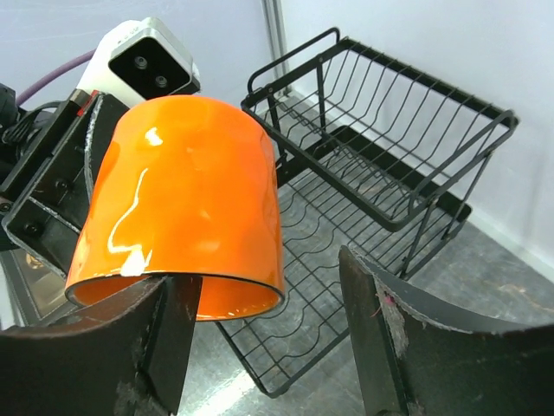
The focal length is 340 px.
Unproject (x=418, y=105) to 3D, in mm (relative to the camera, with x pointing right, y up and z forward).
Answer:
(241, 174, 566)

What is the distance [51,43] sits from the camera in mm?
545

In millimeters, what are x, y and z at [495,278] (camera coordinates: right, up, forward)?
(338, -107, 514)

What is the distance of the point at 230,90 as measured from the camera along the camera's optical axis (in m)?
0.804

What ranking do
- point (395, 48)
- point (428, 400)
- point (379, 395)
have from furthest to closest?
point (395, 48) → point (379, 395) → point (428, 400)

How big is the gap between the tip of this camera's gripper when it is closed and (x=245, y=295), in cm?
3.5

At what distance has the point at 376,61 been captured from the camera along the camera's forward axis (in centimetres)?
50.3

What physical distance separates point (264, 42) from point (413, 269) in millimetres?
589

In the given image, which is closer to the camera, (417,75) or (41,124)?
(41,124)

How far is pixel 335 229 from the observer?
23.81 inches

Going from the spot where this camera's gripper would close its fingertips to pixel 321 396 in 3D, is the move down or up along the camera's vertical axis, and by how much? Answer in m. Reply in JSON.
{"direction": "down", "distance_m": 0.236}

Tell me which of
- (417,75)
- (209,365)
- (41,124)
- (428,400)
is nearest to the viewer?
(428,400)

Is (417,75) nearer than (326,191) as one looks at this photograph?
Yes

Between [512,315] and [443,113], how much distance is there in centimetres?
31.7

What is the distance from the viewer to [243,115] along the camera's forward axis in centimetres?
15.6

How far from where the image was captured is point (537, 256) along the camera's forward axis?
0.524 m

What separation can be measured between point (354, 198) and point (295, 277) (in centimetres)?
25.8

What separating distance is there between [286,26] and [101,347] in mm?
810

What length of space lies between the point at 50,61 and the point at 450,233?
0.703m

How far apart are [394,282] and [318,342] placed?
1.437 feet

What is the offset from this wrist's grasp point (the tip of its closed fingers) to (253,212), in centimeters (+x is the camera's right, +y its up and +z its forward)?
(-0.7, 1.9, -1.5)

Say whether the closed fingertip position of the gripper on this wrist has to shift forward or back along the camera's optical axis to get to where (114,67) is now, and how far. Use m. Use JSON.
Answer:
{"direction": "forward", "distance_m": 0.069}

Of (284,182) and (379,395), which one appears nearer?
(379,395)

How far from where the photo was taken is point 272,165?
0.162m

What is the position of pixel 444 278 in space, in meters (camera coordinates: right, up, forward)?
(0.264, -0.109, 0.526)

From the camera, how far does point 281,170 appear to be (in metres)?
0.627

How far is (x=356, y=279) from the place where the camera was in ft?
0.391
